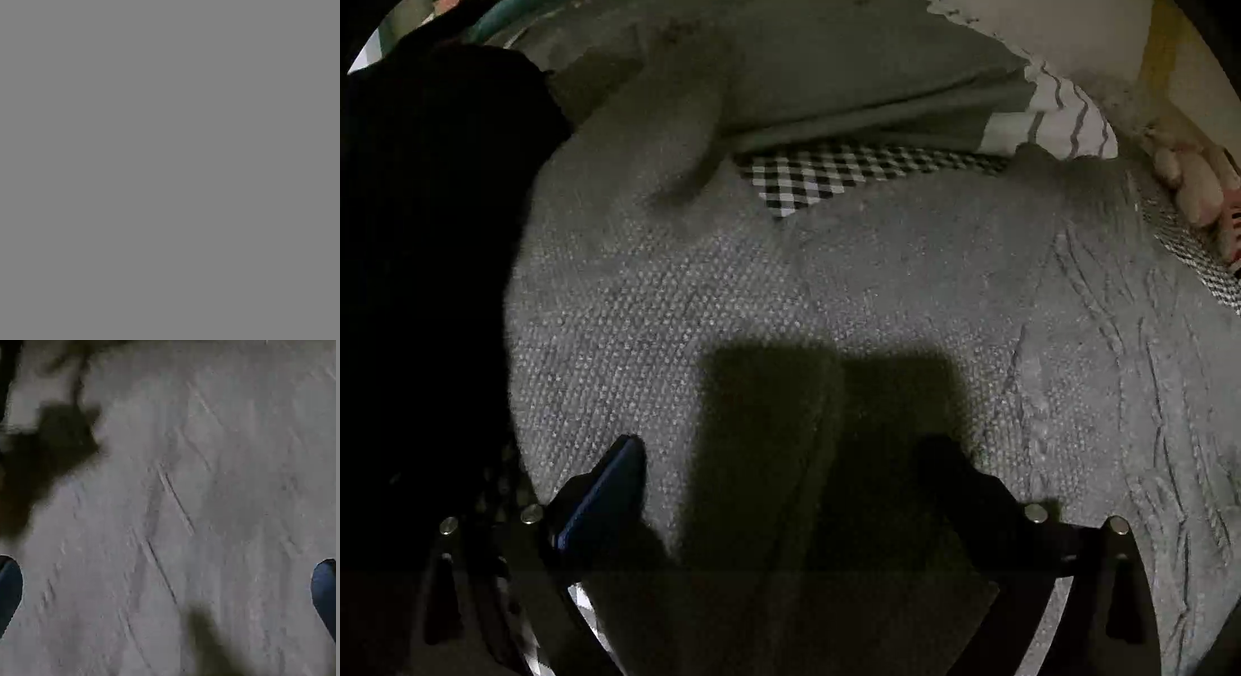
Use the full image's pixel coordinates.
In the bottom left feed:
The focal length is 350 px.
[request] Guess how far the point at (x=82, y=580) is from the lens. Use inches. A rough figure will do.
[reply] Around 10 inches
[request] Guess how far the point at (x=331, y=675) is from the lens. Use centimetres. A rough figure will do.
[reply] Around 17 centimetres
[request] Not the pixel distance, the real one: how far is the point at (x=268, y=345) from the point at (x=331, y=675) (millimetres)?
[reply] Around 307 millimetres
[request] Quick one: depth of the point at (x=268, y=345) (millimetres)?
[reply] Around 328 millimetres
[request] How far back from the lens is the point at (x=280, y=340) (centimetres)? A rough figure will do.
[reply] Around 32 centimetres
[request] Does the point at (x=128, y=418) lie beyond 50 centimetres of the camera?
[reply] No
